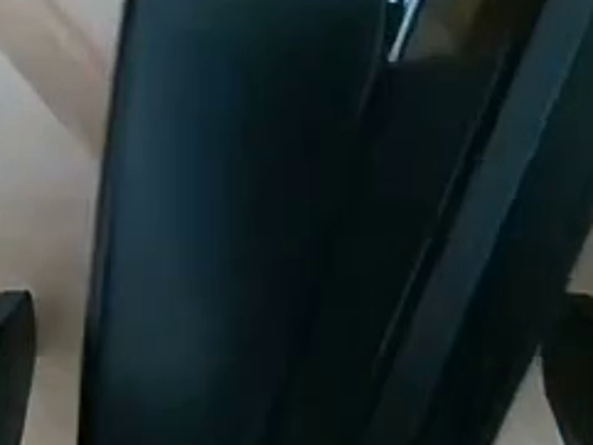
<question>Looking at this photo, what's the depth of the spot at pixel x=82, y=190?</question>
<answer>4.2in</answer>
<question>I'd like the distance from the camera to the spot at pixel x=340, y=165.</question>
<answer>3.1in</answer>
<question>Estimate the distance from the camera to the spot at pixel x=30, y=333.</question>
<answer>4.1in</answer>
